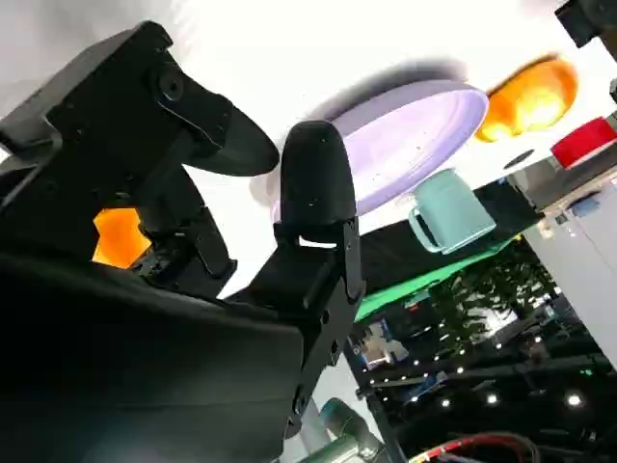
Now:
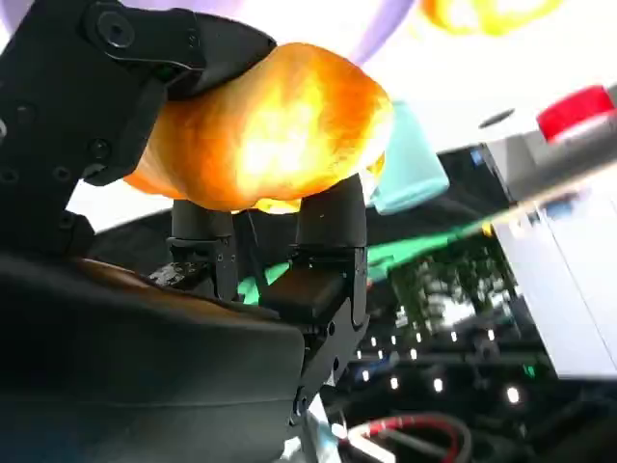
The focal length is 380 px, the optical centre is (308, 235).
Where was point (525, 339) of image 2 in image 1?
[575, 339]
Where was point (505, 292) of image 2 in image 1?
[545, 295]
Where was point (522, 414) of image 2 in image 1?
[590, 421]
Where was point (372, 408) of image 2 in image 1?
[427, 433]
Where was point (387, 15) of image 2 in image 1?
[450, 139]
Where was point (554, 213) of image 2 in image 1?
[581, 212]
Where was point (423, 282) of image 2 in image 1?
[460, 296]
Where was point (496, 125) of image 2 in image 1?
[518, 164]
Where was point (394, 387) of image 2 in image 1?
[445, 406]
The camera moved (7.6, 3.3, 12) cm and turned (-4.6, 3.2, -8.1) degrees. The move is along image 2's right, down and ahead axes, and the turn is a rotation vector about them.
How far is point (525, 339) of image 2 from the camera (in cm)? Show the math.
In image 1: (575, 339)
Lens distortion: small
With the camera's turn undone = (575, 339) rotated by (4.6, -3.2, 8.1) degrees = (525, 337)
Disparity in y = 337 - 339 = -2 px, too small to triangulate
Depth by eye ≈ 323.5 cm
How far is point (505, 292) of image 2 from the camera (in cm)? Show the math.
In image 1: (545, 295)
Lens distortion: small
With the camera's turn undone = (545, 295) rotated by (4.6, -3.2, 8.1) degrees = (506, 293)
Disparity in x = 506 - 505 = 1 px, too small to triangulate
Depth by eye ≈ 333.3 cm
